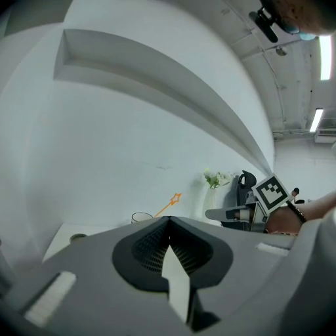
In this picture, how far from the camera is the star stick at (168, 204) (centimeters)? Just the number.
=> 48.9
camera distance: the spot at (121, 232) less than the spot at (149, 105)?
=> yes
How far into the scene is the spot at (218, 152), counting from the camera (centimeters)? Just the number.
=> 69.6
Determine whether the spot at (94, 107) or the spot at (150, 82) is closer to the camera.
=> spot at (94, 107)
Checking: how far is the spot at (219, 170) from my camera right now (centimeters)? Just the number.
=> 71.5
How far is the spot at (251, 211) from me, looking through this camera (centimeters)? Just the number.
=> 15.9
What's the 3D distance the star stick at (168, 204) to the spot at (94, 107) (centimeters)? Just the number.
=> 54.8
